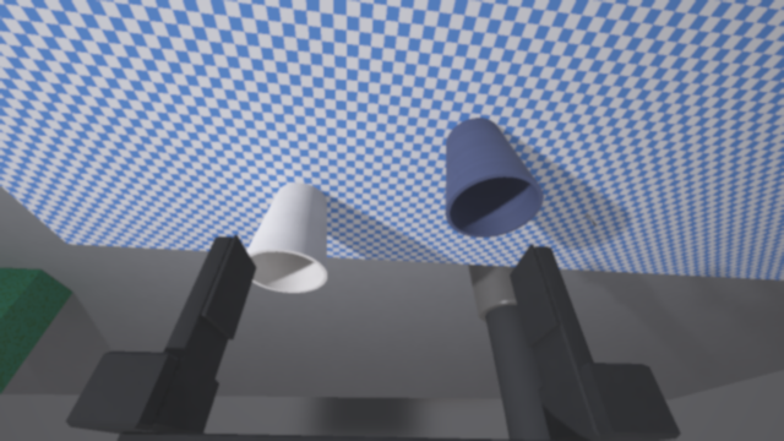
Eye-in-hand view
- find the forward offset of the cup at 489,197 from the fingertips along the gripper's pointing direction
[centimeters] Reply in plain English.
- The cup at 489,197 lies ahead of the gripper tips, along the gripper axis, by 11.0 centimeters.
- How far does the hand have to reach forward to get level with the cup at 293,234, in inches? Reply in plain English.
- Moving straight along its axis, the tool tip reaches the level of the cup at 293,234 after 3.2 inches.
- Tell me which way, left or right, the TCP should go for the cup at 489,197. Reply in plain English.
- Measured against the claw, the cup at 489,197 lies right.
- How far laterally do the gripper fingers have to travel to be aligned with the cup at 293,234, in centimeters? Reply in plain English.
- Centering the tool tip on the cup at 293,234 calls for a sideways translation of 7.8 centimeters left.
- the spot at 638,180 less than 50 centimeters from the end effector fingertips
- yep
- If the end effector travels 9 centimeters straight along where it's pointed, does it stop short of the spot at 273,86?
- yep
